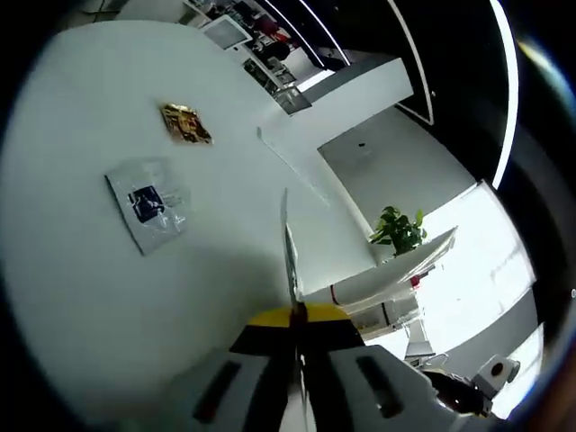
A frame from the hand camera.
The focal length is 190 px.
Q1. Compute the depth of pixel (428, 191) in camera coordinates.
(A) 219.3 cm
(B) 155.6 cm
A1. A

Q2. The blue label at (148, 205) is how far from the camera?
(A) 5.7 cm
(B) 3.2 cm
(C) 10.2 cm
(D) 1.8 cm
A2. C

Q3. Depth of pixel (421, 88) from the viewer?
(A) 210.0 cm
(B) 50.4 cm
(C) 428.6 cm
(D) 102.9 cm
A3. A

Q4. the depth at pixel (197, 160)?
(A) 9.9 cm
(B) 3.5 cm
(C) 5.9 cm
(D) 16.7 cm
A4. D

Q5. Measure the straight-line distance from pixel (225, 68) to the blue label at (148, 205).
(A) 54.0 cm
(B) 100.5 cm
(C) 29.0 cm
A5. A

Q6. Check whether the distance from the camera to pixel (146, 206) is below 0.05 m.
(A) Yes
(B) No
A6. B

